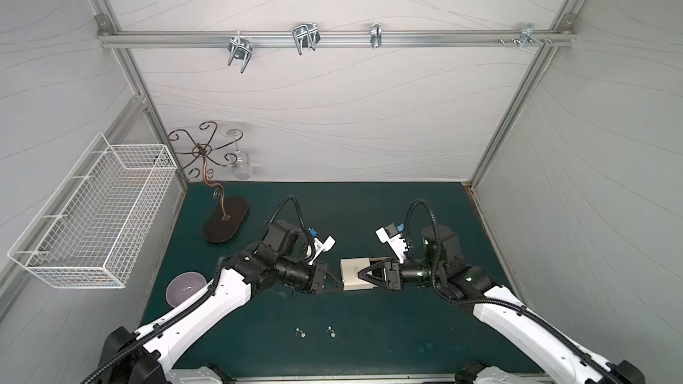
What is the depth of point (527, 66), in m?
0.920
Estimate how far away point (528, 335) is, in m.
0.474
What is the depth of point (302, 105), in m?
1.006
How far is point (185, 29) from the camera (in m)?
0.823
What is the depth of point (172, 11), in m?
0.794
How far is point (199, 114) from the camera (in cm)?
101.6
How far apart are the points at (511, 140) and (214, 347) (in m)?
1.168
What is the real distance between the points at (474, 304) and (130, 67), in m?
1.056
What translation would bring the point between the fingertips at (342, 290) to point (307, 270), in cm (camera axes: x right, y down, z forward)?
-8.2, -5.6, -5.0
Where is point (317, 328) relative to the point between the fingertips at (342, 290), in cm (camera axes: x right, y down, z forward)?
-6.0, 14.8, 14.9
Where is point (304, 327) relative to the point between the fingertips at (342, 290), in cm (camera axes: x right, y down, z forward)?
-9.8, 14.3, 15.0
